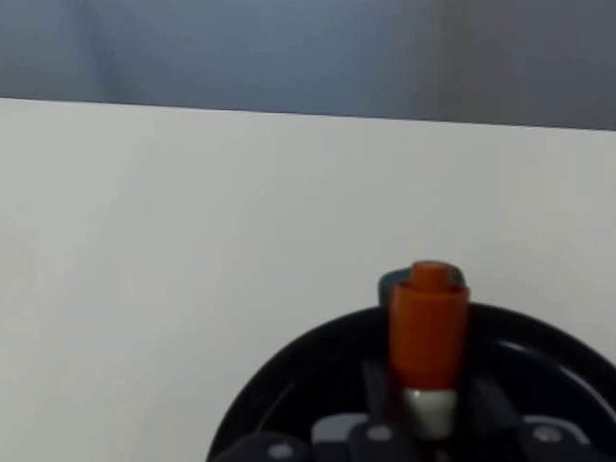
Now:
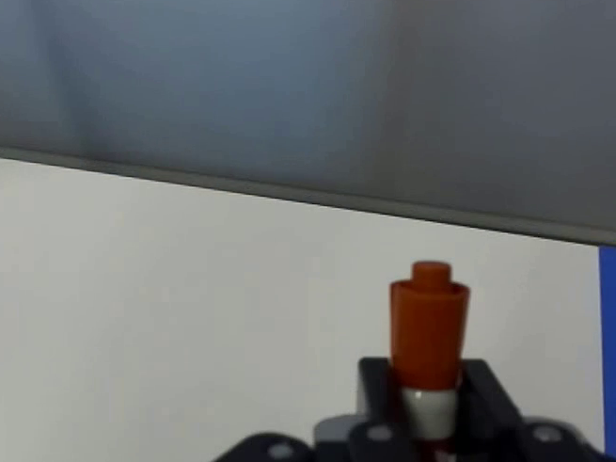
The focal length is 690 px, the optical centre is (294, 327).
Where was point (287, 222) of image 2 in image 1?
[311, 147]
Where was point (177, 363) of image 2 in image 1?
[173, 308]
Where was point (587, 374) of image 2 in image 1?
out of view
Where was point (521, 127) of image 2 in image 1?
[599, 102]
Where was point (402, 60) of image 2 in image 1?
[464, 36]
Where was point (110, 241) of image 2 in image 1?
[106, 178]
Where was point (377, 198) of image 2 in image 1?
hidden
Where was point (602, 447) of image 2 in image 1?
out of view
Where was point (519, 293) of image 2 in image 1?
[605, 213]
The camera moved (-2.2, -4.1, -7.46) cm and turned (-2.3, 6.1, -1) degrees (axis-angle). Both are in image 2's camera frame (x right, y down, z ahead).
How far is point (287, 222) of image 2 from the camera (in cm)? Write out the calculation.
Match in image 1: (311, 147)
Lens distortion: small
With the camera's turn undone = (311, 147) rotated by (2.3, -6.1, 1) degrees = (241, 116)
Disparity in y = 116 - 222 = -106 px
Pixels from centre = 116 - 327 = -211 px
Depth = (focal length · move down - pixels from centre · move ahead) / disparity = (690 · (-4.1) - (-211) · (-7.46)) / (-106) = (-2829 - 1574.06) / (-106) = -4403.06 / (-106) = 41.5 cm
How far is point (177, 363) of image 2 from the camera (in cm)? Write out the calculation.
Match in image 1: (173, 308)
Lens distortion: small
With the camera's turn undone = (173, 308) rotated by (2.3, -6.1, 1) degrees = (96, 277)
Disparity in y = 277 - 363 = -86 px
Pixels from centre = 277 - 327 = -50 px
Depth = (focal length · move down - pixels from centre · move ahead) / disparity = (690 · (-4.1) - (-50) · (-7.46)) / (-86) = (-2829 - 373) / (-86) = -3202 / (-86) = 37.2 cm
